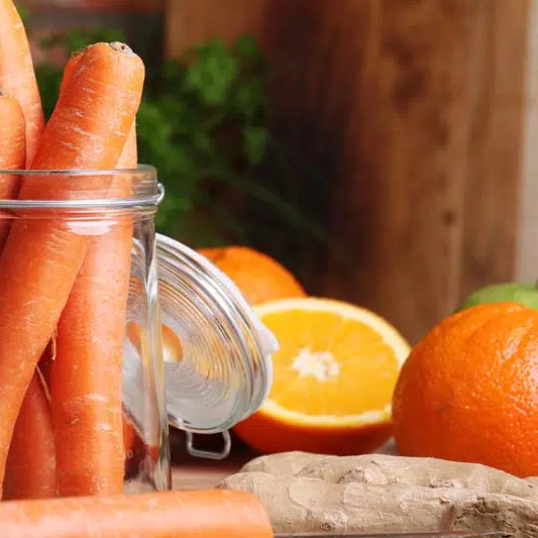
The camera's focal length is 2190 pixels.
**Question:** Is the breadth of the orange fruit at (326, 379) smaller than 2 inches?
**Answer:** no

**Question:** Which one's further back, the glass jar lid or the glass jar at (65, 338)?
**Answer:** glass jar lid

**Question:** What distance is there between the carrot at (12, 71) and the glass jar at (65, 338) in inches? Round it. Leave out the unit.
**Answer:** 4

